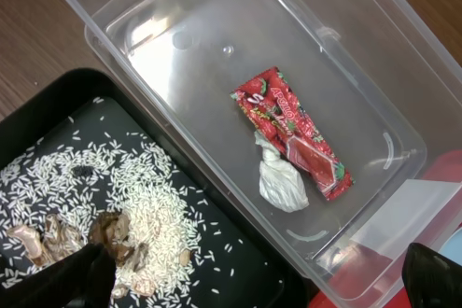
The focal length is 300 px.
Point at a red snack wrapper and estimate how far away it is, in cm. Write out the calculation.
Position in the image: (265, 98)
Opposite edges: (252, 79), (336, 196)
Size in the image = sqrt((336 - 252)**2 + (196 - 79)**2) = 144 px
True size ~ 13.4 cm
Depth = focal length * true size / size in the image = 300 * 13.4 / 144 = 27.9 cm
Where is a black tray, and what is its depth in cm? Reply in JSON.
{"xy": [268, 287], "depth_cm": 27.7}
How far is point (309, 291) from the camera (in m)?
0.27
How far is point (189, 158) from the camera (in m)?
0.27
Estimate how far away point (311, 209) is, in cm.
29.1
